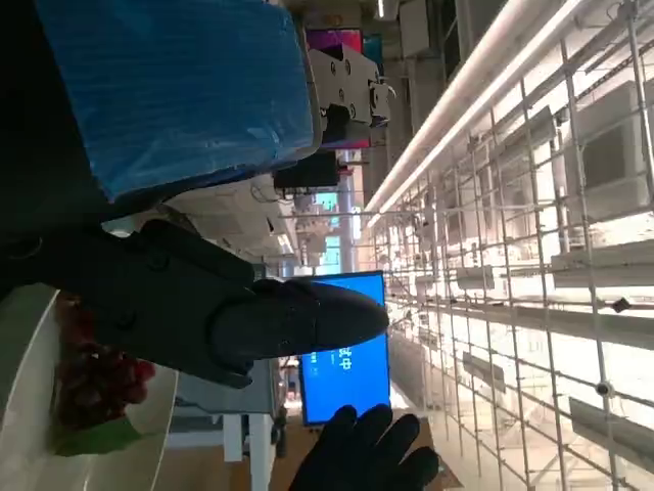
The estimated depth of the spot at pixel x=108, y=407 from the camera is 13.5 inches.
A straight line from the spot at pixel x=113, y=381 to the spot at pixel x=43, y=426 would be 2.4 inches long.
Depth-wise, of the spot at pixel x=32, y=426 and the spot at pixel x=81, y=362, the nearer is the spot at pixel x=32, y=426.
